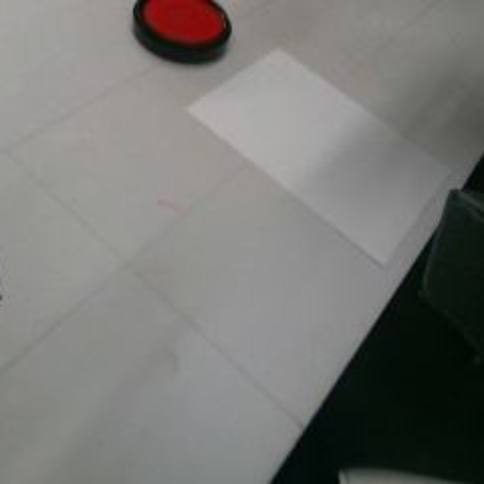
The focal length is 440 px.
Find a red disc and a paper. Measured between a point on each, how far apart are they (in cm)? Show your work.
Red disc: at (186, 21), depth: about 29.9 cm
Paper: at (364, 176), depth: about 27.2 cm
Gap across the image: about 15.6 cm
Depth gap = 29.9 - 27.2 = 2.7 cm
Distance = sqrt(gap across the image^2 + depth gap^2) = sqrt(15.6^2 + 2.7^2) = 15.8 cm
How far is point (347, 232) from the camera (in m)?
0.25
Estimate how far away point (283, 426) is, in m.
0.19
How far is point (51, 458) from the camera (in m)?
0.16
